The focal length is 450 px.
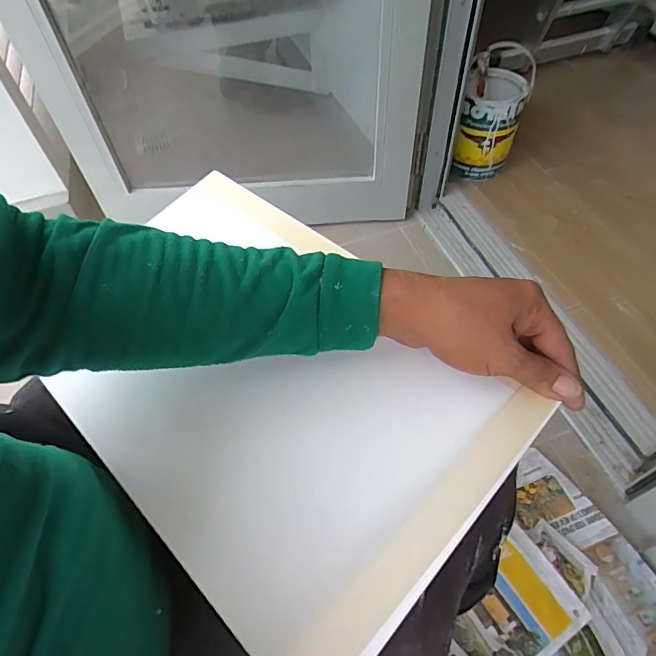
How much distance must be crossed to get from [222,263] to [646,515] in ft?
2.359

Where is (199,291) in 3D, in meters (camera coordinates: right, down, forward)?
(-0.080, -0.023, 0.283)

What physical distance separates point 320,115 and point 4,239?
1.273 meters

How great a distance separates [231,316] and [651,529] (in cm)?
71.5

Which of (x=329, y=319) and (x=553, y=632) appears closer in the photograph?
(x=329, y=319)

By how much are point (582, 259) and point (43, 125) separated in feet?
3.837

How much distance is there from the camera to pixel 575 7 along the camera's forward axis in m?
1.157

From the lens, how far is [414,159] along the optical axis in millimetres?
1006

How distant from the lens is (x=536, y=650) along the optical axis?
23.28 inches

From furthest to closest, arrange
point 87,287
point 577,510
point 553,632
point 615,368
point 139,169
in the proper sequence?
point 139,169 > point 615,368 > point 577,510 > point 553,632 > point 87,287

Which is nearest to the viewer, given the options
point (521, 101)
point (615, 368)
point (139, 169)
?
point (615, 368)

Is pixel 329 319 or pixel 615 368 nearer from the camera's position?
pixel 329 319

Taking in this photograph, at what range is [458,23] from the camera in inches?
30.62

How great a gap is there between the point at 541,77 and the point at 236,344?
1392mm

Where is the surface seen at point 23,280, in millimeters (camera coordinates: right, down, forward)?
(-169, -26, 252)

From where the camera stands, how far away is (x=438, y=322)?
0.284m

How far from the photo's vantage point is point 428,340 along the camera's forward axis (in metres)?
0.296

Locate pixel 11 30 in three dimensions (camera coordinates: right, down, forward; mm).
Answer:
(-561, -527, 803)

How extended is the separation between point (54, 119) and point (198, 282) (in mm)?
897

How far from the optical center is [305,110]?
136.4cm

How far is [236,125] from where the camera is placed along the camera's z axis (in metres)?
1.493

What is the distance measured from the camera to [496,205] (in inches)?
42.53
